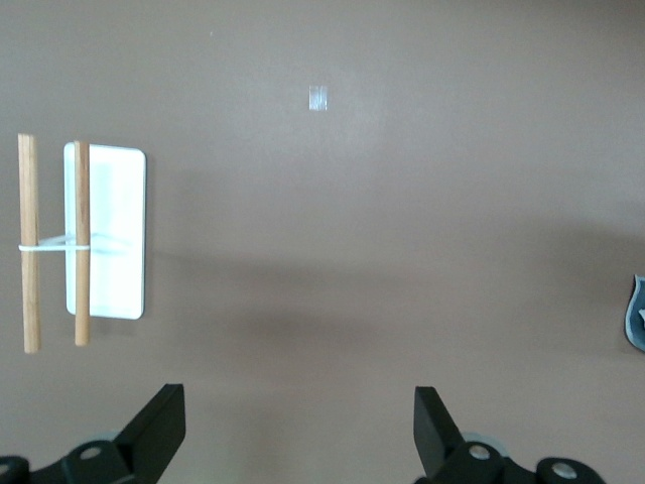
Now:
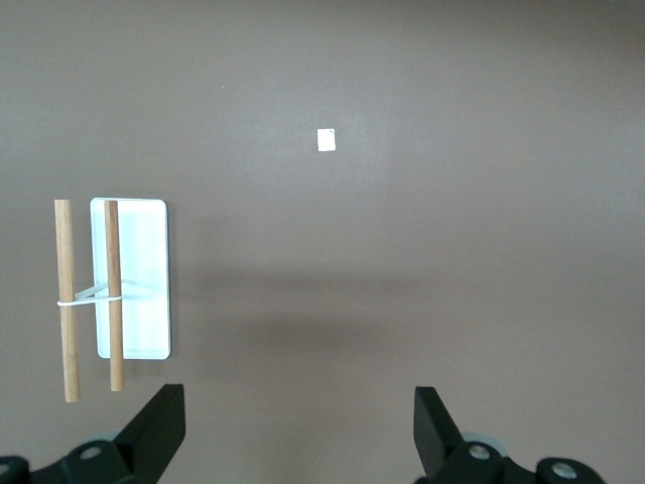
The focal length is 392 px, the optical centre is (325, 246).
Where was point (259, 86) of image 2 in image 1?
[250, 35]
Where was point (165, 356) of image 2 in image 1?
[137, 316]
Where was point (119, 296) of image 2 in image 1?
[87, 246]
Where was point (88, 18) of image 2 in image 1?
out of view
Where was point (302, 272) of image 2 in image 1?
[285, 237]
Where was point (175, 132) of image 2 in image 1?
[158, 78]
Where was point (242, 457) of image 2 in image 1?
[212, 423]
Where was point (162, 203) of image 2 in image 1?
[141, 153]
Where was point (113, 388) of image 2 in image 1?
[77, 342]
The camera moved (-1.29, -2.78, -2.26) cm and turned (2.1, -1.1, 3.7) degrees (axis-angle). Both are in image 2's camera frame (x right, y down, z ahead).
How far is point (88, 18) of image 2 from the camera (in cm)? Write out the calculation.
Same point in image 1: out of view, so can't triangulate
Depth by eye ≈ 52.5 cm
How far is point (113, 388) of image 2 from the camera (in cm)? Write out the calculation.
Same point in image 1: (77, 342)
Lens distortion: small
Without the rotation = (77, 342) rotated by (-2.1, 1.1, -3.7) degrees = (92, 372)
Shift in x = 92 - 113 = -21 px
Pixels from centre = 92 - 325 = -233 px
Depth = (focal length · move right - pixels from centre · move ahead) / shift = (392 · (-1.29) - (-233) · (-2.26)) / (-21) = (-505.68 - 526.58) / (-21) = -1032.26 / (-21) = 49.2 cm
